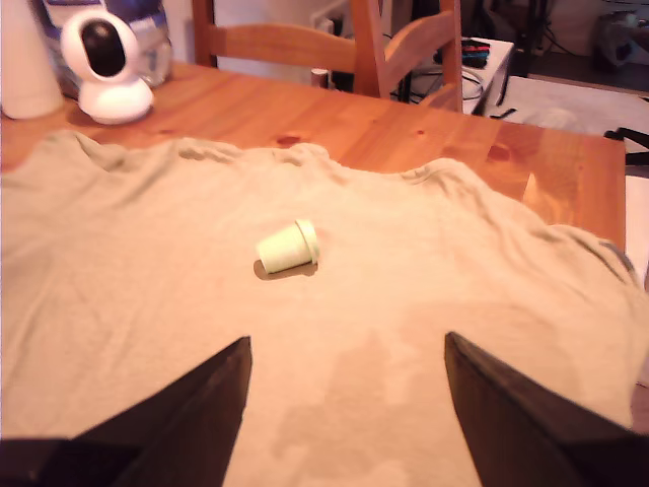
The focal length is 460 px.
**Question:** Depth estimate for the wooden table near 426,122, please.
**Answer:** 54.3 cm.

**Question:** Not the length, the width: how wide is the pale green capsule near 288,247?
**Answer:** 3.0 cm.

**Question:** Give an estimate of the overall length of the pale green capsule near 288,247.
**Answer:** 4.3 cm.

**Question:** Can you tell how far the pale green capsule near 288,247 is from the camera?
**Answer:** 33.2 cm.

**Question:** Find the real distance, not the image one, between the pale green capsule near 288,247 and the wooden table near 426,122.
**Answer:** 29.6 cm.

